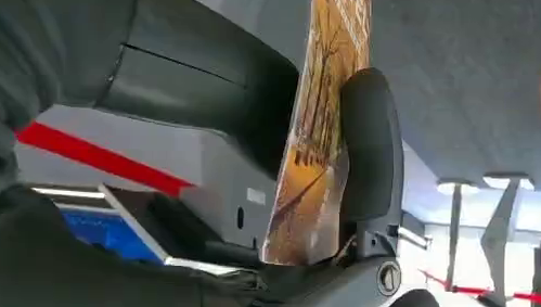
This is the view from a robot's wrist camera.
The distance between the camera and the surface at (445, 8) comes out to 1.68 m.
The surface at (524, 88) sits 2.09 m from the camera.
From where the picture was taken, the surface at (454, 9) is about 1.67 m away.
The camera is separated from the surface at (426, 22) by 1.80 m.
